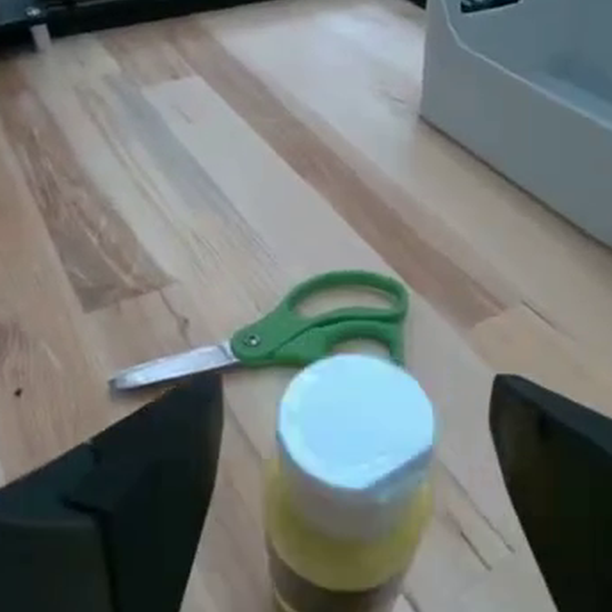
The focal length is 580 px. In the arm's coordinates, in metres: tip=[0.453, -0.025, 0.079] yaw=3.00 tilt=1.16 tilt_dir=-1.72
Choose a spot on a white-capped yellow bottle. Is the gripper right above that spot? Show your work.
White-capped yellow bottle: at (347, 465)
Spot straight below the gripper: (360, 395)
Error right in the image ≈ -0.004 m
Error up in the image ≈ -0.021 m
Image right, in the arm's axes = (cos(yaw), sin(yaw)) = (cos(3.00), sin(3.00)) = (-0.990, 0.141)
Image up, in the arm's axes = (-sin(yaw), cos(yaw)) = (-0.141, -0.990)
Move = error right × image right + error up × image up = -0.004 × (-0.990, 0.141) + (-0.021) × (-0.141, -0.990) = (0.007, 0.020) m
New position = tip + move = (0.453, -0.025) + (0.007, 0.020) = (0.460, -0.005) m
Distance to move = √(0.007² + 0.020²) = 0.021 m
Lined up (within 0.02 m)? 0.021 ≥ 0.02, so no
